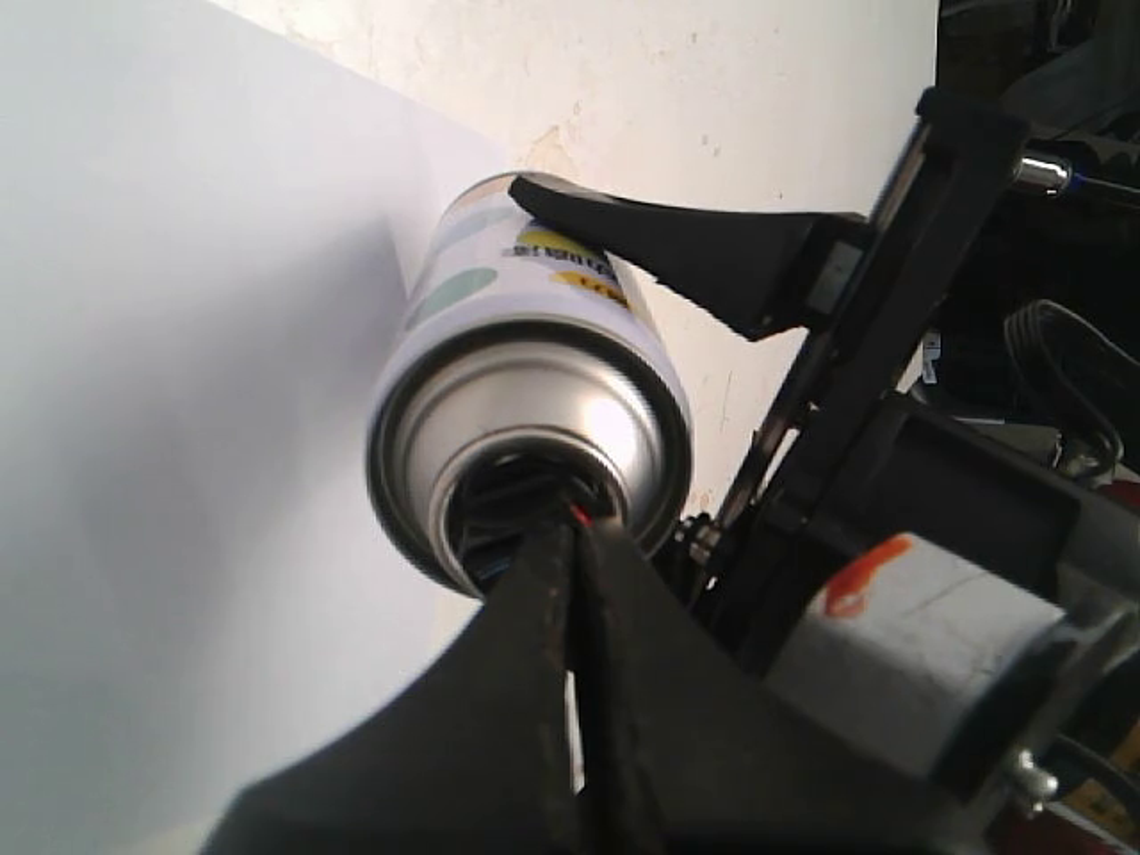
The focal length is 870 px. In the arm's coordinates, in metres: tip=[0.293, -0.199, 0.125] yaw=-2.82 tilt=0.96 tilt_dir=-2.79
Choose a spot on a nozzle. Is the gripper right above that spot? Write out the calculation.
Nozzle: pixel (521, 490)
Where the gripper would land: (47, 407)
Offset right in the image ≈ 0.013 m
Offset up in the image ≈ 0.009 m (measured in the arm's xy plane; from this camera angle, the point appears below the landing spot)
Image right, in the arm's axes = (cos(yaw), sin(yaw)) = (cos(-2.82), sin(-2.82)) = (-0.949, -0.316)
Image up, in the arm's axes = (-sin(yaw), cos(yaw)) = (0.316, -0.949)
Move = offset right * image right + offset up * image up = 0.013 * (-0.949, -0.316) + 0.009 * (0.316, -0.949) = (-0.009, -0.013) m
Target = tip + move = (0.293, -0.199) + (-0.009, -0.013) = (0.284, -0.212) m
Length of the move = sqrt((-0.009)^2 + (-0.013)^2) = 0.016 m
Lined up (within 0.02 m)? 0.016 < 0.02, so yes
